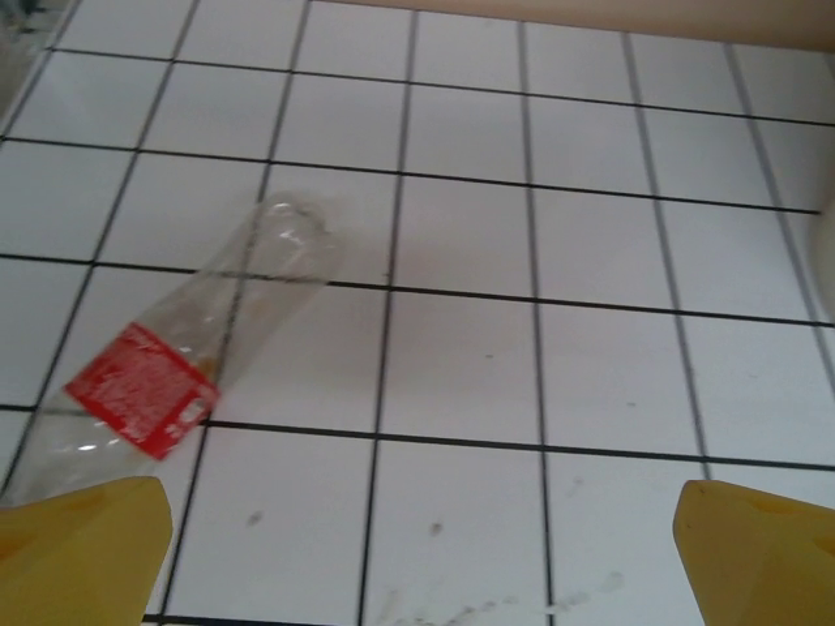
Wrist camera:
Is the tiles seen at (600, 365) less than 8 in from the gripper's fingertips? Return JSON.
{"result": false}
